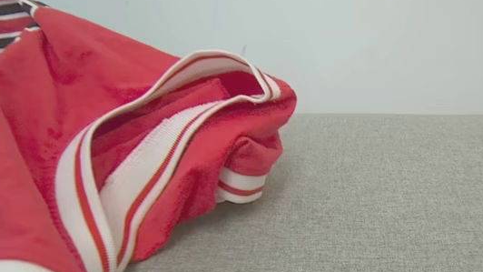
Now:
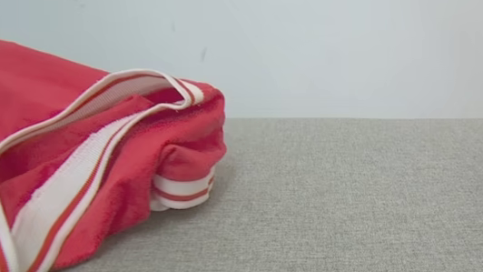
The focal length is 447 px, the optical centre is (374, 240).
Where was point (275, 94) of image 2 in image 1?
[313, 89]
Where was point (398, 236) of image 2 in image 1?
[453, 236]
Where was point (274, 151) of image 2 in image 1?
[320, 147]
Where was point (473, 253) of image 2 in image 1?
out of view
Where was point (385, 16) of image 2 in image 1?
[426, 10]
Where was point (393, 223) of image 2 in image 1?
[447, 223]
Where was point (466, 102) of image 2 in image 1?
out of view
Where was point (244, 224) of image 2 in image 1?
[295, 221]
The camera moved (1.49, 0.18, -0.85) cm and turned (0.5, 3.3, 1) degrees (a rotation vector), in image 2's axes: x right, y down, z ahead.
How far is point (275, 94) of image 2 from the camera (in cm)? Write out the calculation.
In image 1: (313, 89)
Lens distortion: small
With the camera's turn undone = (313, 89) rotated by (-0.5, -3.3, -1) degrees = (284, 93)
Disparity in x = 284 - 275 = 9 px, too small to triangulate
Depth by eye ~ 65.8 cm
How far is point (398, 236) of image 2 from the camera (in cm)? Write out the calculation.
In image 1: (453, 236)
Lens distortion: small
With the camera's turn undone = (453, 236) rotated by (-0.5, -3.3, -1) degrees = (427, 239)
Disparity in x = 427 - 398 = 29 px
Pixels from centre = 427 - 374 = 53 px
Depth = (focal length * move right - pixels from centre * move ahead) / disparity = (447 * 1.49 - 53 * (-0.85)) / 29 = (666.03 - (-45.05)) / 29 = 711.08 / 29 = 24.5 cm
